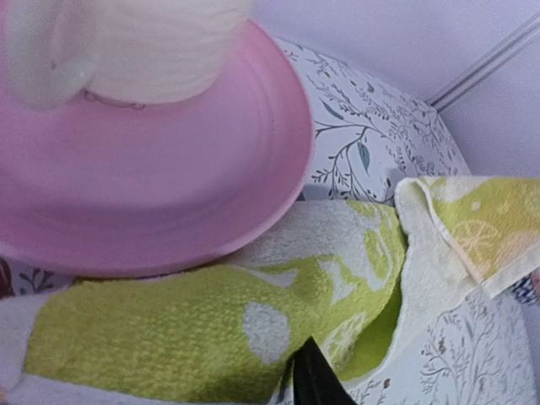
The distance from the camera to the point at (47,194) is 3 inches.
As the crow flies, the point at (333,134) to the point at (172,201) is 6 inches.
Depth-wise, of the point at (333,134) and the point at (232,52), the nearer is the point at (232,52).
The depth of the point at (413,337) is 6 inches.
Measured in 3D, the distance from the point at (413,337) to the point at (477,334) is 6 inches.
